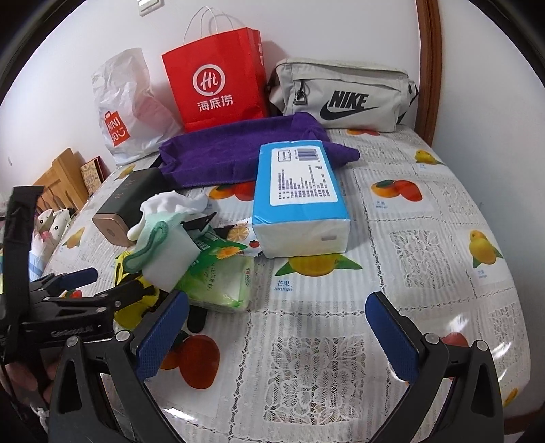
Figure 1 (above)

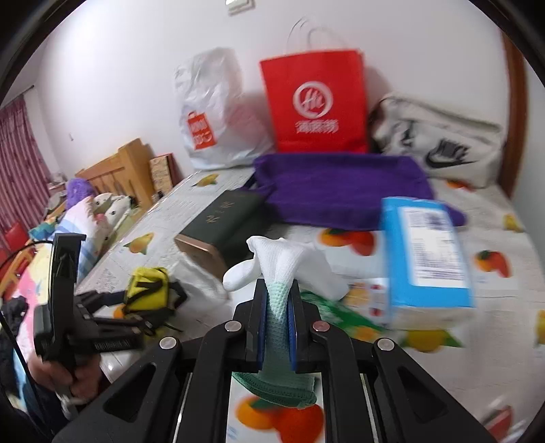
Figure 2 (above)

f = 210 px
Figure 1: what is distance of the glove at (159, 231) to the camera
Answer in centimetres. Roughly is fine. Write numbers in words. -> fourteen centimetres
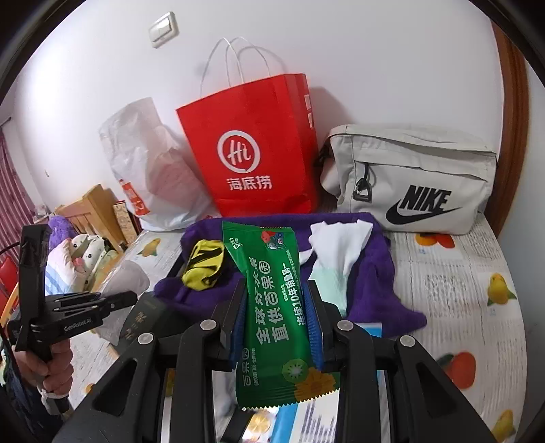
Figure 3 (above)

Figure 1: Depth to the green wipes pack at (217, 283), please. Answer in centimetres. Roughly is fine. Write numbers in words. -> eighteen centimetres
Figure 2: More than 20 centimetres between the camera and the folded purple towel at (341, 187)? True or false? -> true
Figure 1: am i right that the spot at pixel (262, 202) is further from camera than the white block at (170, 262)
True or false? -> true
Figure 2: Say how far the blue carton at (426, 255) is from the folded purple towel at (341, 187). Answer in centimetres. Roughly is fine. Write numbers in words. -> twenty-four centimetres
